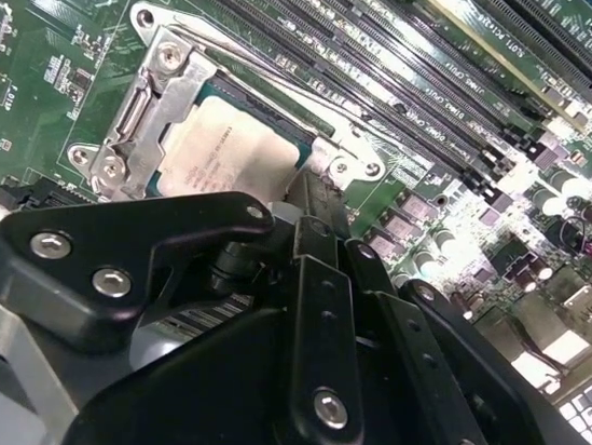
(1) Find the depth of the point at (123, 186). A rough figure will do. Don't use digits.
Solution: Sixteen centimetres.
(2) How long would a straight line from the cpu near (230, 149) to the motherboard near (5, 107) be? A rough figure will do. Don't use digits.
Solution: Eight centimetres.
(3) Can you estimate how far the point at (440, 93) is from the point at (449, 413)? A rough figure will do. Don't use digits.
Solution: Eleven centimetres.
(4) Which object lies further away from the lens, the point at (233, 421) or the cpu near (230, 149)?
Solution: The cpu near (230, 149).
